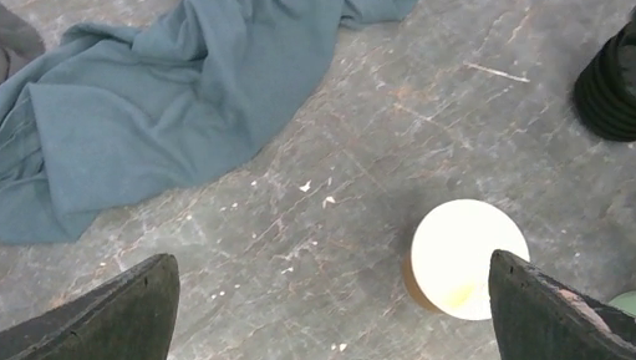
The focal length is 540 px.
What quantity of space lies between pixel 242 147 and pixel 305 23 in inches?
5.53

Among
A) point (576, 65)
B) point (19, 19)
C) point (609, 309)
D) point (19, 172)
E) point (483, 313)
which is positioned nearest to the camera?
point (609, 309)

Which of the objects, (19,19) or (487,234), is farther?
(19,19)

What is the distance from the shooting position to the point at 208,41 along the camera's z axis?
45.1 centimetres

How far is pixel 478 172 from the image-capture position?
0.507 metres

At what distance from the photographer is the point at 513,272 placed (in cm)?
12.6

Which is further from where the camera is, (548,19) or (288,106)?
(548,19)

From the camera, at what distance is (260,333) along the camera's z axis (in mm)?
446

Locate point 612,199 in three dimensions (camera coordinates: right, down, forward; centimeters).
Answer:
(28.6, 1.9, 50.9)

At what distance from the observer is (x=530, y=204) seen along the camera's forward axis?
50.1 centimetres

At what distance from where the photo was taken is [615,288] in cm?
48.1

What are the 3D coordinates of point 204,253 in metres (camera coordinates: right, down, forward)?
(-0.096, 0.063, 0.463)

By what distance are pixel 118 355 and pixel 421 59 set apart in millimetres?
482

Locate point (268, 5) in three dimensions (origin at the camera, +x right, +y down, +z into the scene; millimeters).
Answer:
(-46, -162, 509)

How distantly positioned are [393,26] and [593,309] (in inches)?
19.19

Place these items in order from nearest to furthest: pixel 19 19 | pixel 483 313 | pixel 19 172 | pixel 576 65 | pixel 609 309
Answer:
pixel 609 309 → pixel 483 313 → pixel 19 172 → pixel 19 19 → pixel 576 65

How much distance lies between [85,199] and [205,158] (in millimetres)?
103

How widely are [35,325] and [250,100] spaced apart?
0.378 m

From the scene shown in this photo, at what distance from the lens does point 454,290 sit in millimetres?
377

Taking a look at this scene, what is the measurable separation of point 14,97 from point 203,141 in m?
0.156

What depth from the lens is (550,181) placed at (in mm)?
510

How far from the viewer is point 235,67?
0.459 metres

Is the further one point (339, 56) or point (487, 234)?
point (339, 56)
